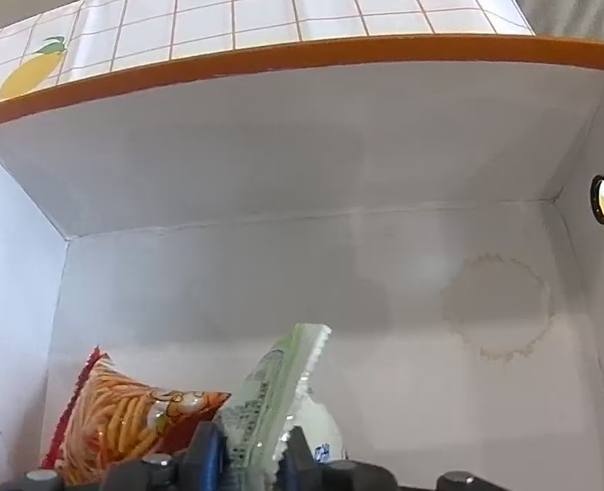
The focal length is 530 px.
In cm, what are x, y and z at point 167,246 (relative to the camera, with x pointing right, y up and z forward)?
(-7.3, 0.0, 28.5)

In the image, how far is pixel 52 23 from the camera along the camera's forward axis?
1.436 feet

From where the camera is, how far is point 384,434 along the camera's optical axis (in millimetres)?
226

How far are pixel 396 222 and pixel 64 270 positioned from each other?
18.7cm

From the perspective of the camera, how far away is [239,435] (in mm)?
120

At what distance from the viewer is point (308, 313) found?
25.9cm

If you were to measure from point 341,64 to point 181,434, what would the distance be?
0.477 ft

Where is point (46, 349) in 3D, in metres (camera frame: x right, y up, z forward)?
(-0.137, -0.053, 0.260)

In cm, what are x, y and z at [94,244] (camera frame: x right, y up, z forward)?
(-11.9, 0.2, 29.1)

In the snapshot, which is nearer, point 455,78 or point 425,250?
point 455,78

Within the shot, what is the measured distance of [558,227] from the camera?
10.45 inches

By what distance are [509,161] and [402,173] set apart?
54 millimetres

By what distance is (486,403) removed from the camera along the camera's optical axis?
0.747 ft

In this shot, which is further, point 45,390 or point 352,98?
point 45,390

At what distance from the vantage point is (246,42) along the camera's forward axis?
0.38 metres

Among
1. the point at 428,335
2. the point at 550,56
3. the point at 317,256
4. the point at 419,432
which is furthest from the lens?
the point at 317,256

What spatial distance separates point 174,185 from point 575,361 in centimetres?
21.5

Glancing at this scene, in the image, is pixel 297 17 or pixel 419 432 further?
pixel 297 17

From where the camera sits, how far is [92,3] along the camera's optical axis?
0.44 meters

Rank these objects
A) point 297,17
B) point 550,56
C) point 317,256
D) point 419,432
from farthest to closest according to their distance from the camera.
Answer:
point 297,17 → point 317,256 → point 419,432 → point 550,56

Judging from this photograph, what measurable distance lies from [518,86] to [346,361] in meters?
0.15

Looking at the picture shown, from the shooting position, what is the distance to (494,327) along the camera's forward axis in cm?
24.5

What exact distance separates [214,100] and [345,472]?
163mm
